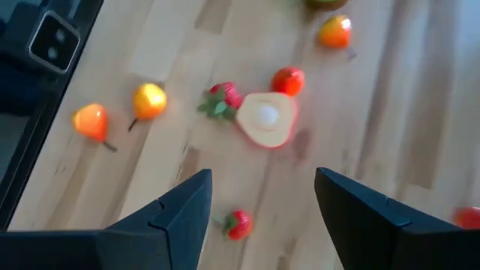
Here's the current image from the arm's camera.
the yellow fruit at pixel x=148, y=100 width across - 31 millimeters
